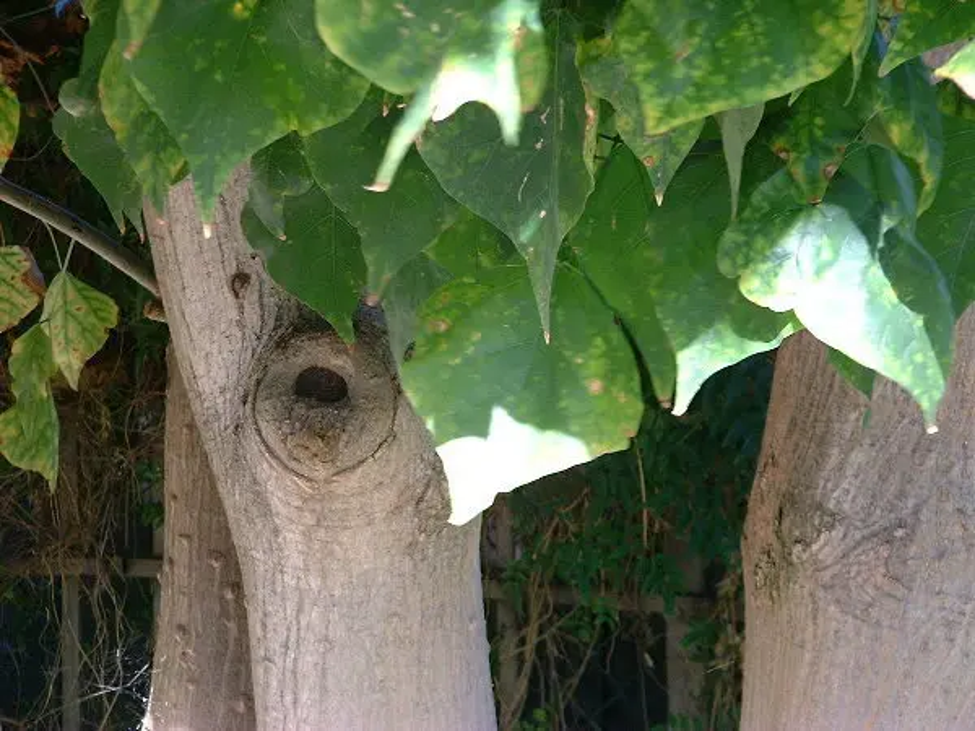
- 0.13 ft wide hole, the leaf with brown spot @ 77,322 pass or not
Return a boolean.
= False
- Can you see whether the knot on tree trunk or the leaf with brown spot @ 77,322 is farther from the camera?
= leaf with brown spot
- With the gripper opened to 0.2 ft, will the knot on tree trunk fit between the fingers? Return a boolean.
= False
